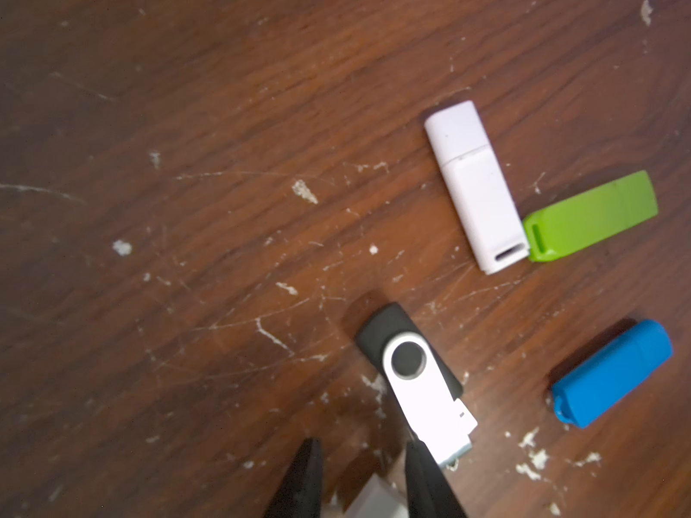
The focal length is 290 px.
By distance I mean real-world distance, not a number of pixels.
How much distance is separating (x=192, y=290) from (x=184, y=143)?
44mm

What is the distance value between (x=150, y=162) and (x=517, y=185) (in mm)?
130

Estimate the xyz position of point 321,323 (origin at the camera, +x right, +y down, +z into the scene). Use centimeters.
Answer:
(-0.8, 2.1, 9.8)

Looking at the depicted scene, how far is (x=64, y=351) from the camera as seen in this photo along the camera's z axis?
90 mm

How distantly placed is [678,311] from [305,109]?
17.9 centimetres

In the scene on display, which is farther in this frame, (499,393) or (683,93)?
(683,93)

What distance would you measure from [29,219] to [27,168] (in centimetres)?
1.4

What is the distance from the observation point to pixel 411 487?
0.076 m

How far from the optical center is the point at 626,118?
0.122m

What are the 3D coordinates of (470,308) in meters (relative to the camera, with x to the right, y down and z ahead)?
(0.047, 0.018, 0.106)

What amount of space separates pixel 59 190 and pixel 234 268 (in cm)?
5.3

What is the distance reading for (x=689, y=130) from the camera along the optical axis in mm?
126

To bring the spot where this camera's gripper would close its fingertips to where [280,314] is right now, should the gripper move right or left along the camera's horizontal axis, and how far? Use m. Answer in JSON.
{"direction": "left", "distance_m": 0.028}

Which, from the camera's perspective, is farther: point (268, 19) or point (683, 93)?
point (683, 93)

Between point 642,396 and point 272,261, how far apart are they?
0.163 m

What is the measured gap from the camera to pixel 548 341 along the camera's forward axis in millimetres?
109

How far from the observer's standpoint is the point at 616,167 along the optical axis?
0.120 metres

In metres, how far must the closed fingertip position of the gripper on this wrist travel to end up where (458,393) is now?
0.035

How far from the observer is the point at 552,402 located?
107 millimetres

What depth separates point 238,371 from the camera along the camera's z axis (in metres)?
0.094

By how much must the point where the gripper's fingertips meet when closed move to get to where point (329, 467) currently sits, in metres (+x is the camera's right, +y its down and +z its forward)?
(-0.012, 0.010, 0.002)

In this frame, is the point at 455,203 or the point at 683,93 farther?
the point at 683,93

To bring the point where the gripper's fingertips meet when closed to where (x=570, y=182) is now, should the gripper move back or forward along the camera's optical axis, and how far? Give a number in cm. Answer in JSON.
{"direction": "forward", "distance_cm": 2.4}

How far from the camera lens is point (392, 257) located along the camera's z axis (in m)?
0.104

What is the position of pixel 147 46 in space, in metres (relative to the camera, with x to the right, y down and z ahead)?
(-0.061, -0.062, 0.099)
